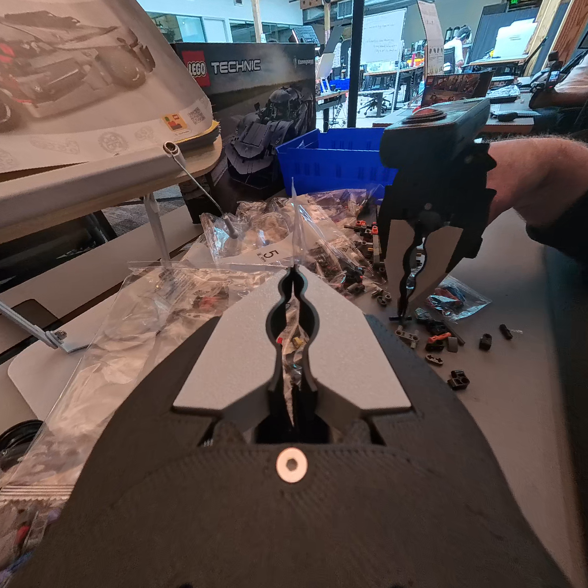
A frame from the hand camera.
At what distance from the camera does the point at 345,91 appear?

3.135m.

At what distance from the camera does the point at 231,185 appear?

0.488m.

At what distance from the camera does the point at 445,12 appear?

4.468m.

At what distance from the camera does the point at 42,174 appear?

0.162m.

At what distance from the camera does the point at 39,24 appear?

0.192m.

